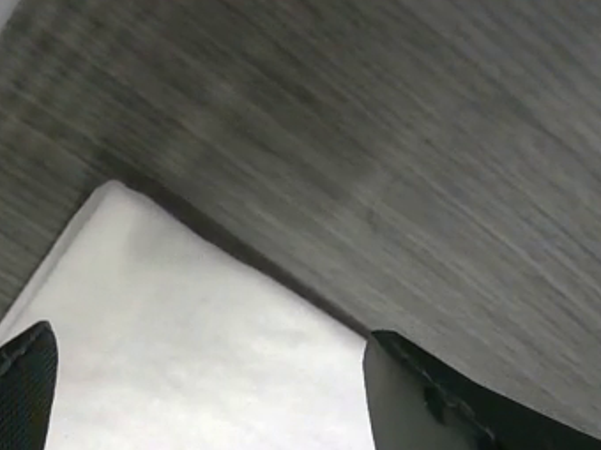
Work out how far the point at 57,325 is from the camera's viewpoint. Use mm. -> 187
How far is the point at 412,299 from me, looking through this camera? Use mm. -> 193
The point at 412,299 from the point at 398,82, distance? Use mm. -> 60
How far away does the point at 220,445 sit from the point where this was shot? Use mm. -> 207
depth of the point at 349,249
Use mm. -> 186
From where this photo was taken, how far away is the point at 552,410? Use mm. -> 212
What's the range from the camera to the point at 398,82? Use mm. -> 169
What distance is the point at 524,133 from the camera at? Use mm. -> 177
